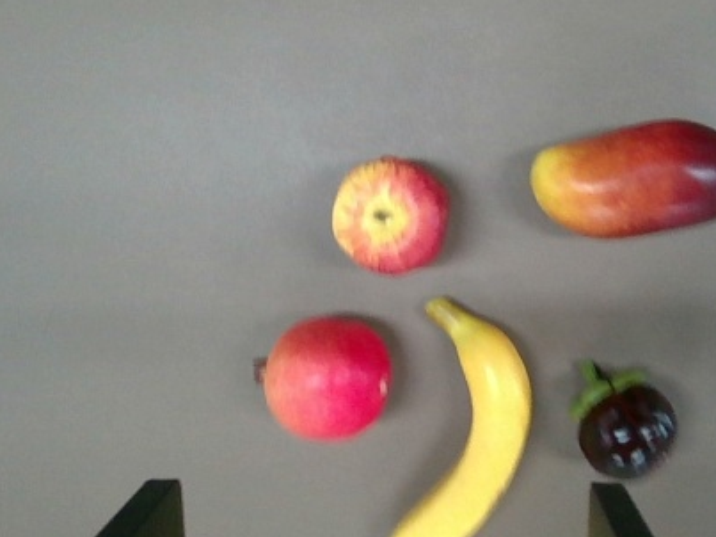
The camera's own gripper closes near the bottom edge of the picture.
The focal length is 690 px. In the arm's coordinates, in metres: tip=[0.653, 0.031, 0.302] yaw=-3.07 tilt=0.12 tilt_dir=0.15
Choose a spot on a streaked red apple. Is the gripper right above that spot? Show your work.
Streaked red apple: pixel (391, 216)
Going straight down, the gripper lands at: (468, 310)
Error right in the image ≈ -0.039 m
Error up in the image ≈ 0.065 m
Image right, in the arm's axes = (cos(yaw), sin(yaw)) = (cos(-3.07), sin(-3.07)) = (-0.997, -0.072)
Image up, in the arm's axes = (-sin(yaw), cos(yaw)) = (0.072, -0.997)
Move = error right × image right + error up × image up = -0.039 × (-0.997, -0.072) + 0.065 × (0.072, -0.997) = (0.044, -0.062) m
Target = tip + move = (0.653, 0.031) + (0.044, -0.062) = (0.697, -0.031) m
Distance to move = √(0.044² + (-0.062)²) = 0.076 m
Lined up (within 0.02 m)? 0.076 ≥ 0.02, so no
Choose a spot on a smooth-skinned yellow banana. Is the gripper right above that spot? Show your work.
Smooth-skinned yellow banana: pixel (477, 448)
Going straight down, the gripper lands at: (468, 310)
Error right in the image ≈ 0.006 m
Error up in the image ≈ -0.084 m
Image right, in the arm's axes = (cos(yaw), sin(yaw)) = (cos(-3.07), sin(-3.07)) = (-0.997, -0.072)
Image up, in the arm's axes = (-sin(yaw), cos(yaw)) = (0.072, -0.997)
Move = error right × image right + error up × image up = 0.006 × (-0.997, -0.072) + (-0.084) × (0.072, -0.997) = (-0.012, 0.083) m
Target = tip + move = (0.653, 0.031) + (-0.012, 0.083) = (0.641, 0.114) m
Distance to move = √((-0.012)² + 0.083²) = 0.084 m
Lined up (within 0.02 m)? 0.084 ≥ 0.02, so no
